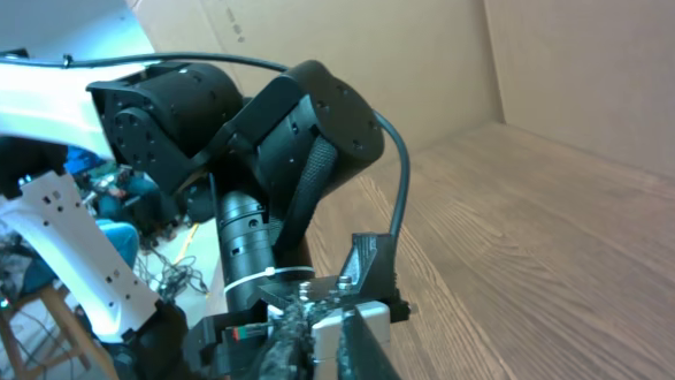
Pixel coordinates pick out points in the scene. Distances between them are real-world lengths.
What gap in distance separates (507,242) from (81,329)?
176.9 centimetres

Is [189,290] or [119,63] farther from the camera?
[189,290]

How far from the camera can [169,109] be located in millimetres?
211

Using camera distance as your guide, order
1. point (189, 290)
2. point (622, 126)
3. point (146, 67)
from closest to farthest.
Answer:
point (146, 67) < point (622, 126) < point (189, 290)

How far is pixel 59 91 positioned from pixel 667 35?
693 millimetres

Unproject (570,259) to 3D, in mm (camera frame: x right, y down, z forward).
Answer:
(313, 93, 504)

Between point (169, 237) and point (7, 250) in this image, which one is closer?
point (7, 250)

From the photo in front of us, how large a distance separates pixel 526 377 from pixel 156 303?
0.423m

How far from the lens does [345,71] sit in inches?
37.99

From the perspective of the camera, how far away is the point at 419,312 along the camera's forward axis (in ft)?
1.701

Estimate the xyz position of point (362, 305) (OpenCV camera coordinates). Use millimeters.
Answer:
(10, 47, 151)

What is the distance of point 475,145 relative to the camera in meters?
0.939

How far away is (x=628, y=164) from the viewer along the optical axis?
0.641m

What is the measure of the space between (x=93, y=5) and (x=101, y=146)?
3.603 metres

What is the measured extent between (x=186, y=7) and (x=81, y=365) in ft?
6.436

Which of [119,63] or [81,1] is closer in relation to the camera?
[119,63]

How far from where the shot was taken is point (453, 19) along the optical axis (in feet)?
3.130

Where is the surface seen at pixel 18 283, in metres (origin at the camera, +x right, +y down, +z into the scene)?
(-1.221, 0.359, 1.401)

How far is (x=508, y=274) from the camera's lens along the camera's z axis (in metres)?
0.520

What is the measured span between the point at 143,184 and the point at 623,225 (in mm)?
3485

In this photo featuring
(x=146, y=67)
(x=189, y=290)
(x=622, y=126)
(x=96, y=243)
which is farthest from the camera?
(x=189, y=290)

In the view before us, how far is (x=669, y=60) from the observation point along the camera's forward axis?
1.668 ft

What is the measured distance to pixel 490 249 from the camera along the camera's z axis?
0.579 m
